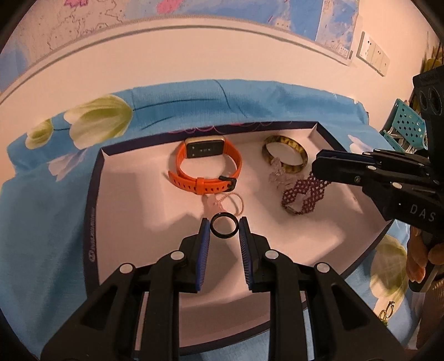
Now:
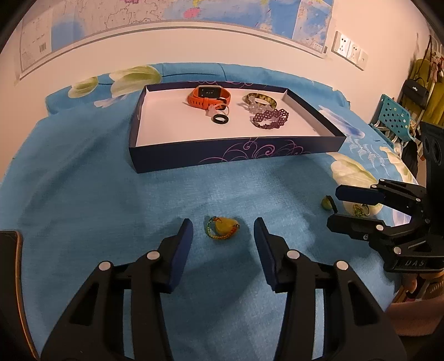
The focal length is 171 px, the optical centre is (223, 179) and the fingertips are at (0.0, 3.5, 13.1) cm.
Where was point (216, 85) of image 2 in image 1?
[215, 134]
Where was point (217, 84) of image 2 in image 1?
[217, 132]
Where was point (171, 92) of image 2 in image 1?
[142, 153]
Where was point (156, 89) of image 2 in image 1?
[118, 151]
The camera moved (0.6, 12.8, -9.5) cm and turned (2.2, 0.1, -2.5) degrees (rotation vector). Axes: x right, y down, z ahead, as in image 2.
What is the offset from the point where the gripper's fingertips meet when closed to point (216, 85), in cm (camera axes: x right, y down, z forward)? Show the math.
Match in image 1: (215, 134)
Lens distortion: too large to triangulate
Depth by eye ≈ 28.3 cm
Right of the camera ≈ -1.3 cm
Down from the camera ≈ -17.5 cm
From the fingertips = (right, down, depth) − fingertips = (-1.3, -17.5, 28.3) − (0.0, 3.5, 13.1) = (-1.3, -21.0, 15.2) cm
Would closing now pinch that exact spot? no
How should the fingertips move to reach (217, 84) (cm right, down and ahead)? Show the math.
Match in image 1: (217, 132)
Lens distortion: too large to triangulate
Depth by eye ≈ 28.3 cm
Right of the camera ≈ -1.1 cm
Down from the camera ≈ -17.6 cm
From the fingertips = (right, down, depth) − fingertips = (-1.1, -17.6, 28.3) − (0.0, 3.5, 13.1) = (-1.1, -21.1, 15.2) cm
Would closing now pinch that exact spot? no
